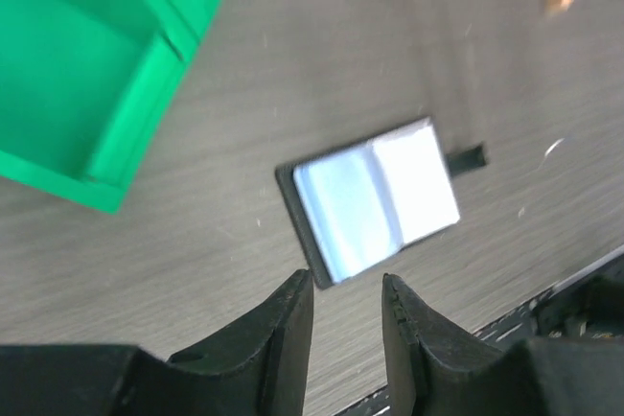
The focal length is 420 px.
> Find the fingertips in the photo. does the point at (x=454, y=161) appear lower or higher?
In the photo, the point at (x=454, y=161) appears higher than the fingertips.
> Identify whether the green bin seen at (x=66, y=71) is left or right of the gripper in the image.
The green bin seen at (x=66, y=71)? left.
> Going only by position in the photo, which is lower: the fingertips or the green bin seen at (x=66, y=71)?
In the photo, the fingertips appear lower than the green bin seen at (x=66, y=71).
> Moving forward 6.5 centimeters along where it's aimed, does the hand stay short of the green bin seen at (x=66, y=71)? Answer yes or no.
yes
